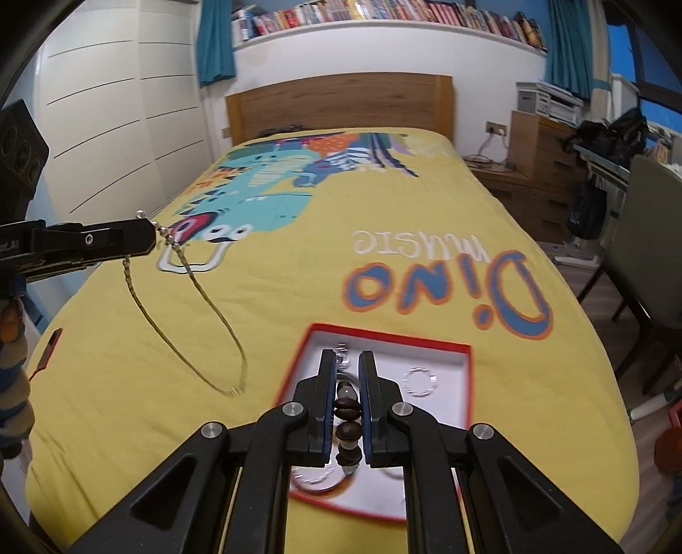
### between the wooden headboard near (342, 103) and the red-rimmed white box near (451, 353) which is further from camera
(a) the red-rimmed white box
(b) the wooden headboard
b

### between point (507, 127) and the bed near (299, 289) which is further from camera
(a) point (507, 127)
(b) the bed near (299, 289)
a

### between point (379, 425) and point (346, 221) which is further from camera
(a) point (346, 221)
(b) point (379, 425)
a

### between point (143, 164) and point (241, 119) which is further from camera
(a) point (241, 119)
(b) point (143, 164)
a

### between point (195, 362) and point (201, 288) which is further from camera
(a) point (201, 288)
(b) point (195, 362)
a

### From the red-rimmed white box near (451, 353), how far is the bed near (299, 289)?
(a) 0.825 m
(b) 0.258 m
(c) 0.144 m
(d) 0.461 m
b

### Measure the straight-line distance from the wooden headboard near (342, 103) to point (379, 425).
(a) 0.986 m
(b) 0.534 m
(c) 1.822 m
c

